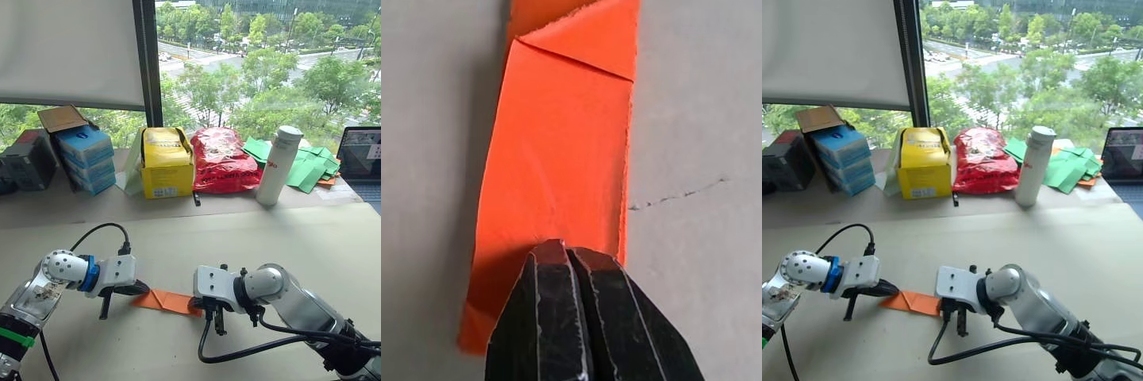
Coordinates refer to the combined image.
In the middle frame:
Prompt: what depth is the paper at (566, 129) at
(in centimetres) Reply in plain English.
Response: Around 11.8 centimeters.

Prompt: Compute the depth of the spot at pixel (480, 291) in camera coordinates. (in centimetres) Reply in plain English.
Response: Depth: 9.9 centimeters.

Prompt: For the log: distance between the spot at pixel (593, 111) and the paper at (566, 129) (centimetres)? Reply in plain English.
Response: Roughly 1.0 centimeters in a straight line.

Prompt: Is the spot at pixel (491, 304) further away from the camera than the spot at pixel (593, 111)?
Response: No

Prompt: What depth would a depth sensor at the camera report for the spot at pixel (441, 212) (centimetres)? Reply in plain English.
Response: That's 10.8 centimeters.

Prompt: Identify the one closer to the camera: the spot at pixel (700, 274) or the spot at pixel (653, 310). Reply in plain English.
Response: The spot at pixel (653, 310) is closer.

